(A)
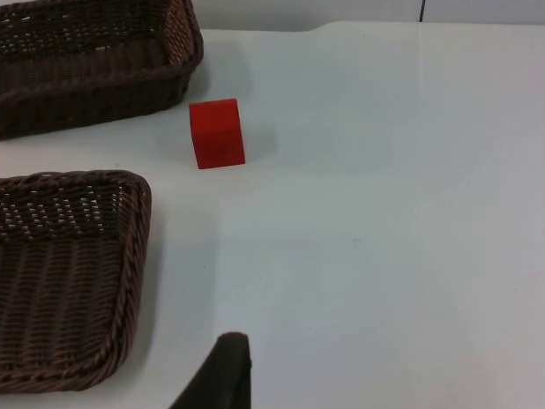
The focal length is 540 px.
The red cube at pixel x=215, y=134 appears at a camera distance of fifty-three centimetres.
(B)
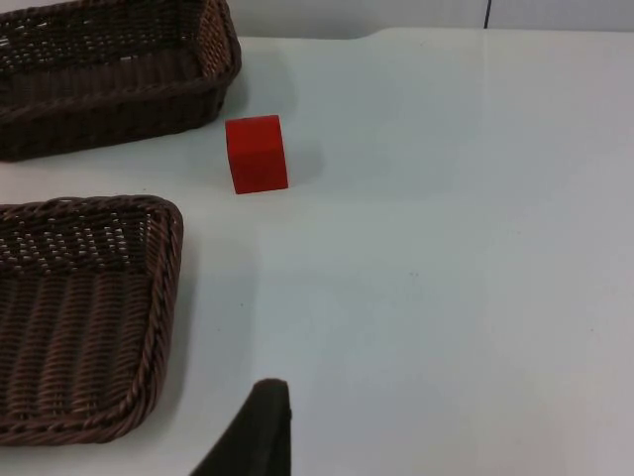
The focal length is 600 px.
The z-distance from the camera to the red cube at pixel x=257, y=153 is fifty-two centimetres.
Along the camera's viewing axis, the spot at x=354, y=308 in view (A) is forty-four centimetres out.
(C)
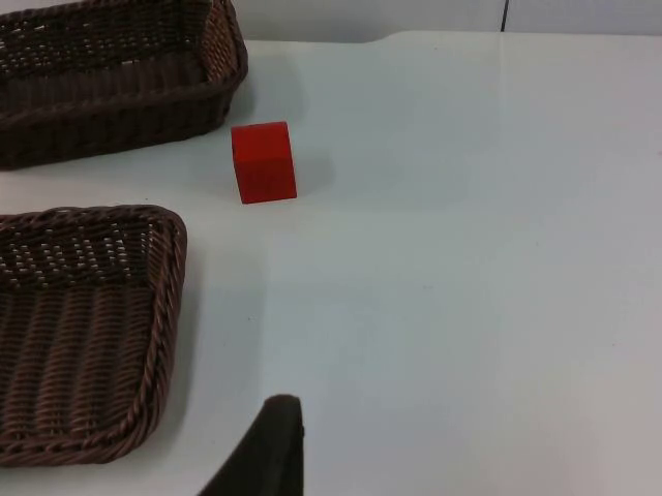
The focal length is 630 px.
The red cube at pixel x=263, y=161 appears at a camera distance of fifty-two centimetres.
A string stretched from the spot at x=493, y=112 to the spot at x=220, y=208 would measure twenty-nine centimetres.
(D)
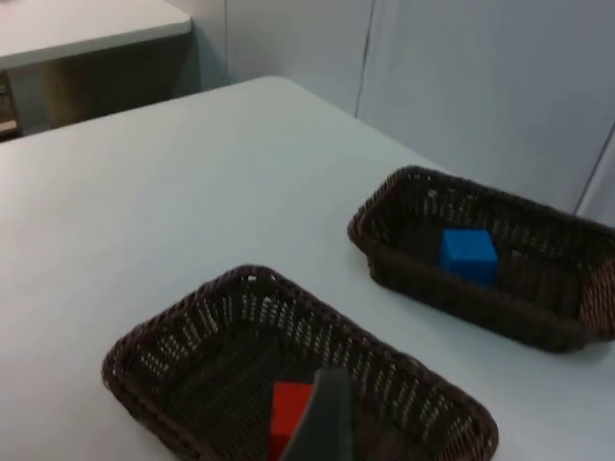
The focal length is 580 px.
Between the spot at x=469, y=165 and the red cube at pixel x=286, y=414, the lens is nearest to the red cube at pixel x=286, y=414.
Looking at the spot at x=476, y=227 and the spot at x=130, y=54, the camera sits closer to the spot at x=476, y=227.
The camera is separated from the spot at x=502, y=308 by fifty-eight centimetres.
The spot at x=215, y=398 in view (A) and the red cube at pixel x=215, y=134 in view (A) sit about forty-six centimetres from each other.
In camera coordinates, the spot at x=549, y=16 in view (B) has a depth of seventy centimetres.
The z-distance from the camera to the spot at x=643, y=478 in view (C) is thirty-eight centimetres.
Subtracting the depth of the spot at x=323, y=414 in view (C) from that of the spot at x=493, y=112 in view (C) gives twenty centimetres.
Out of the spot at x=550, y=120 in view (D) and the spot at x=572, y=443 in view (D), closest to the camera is the spot at x=572, y=443 in view (D).
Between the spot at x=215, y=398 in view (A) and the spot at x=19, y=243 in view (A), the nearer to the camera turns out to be the spot at x=215, y=398 in view (A).
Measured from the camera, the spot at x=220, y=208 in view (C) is fifty-six centimetres away.
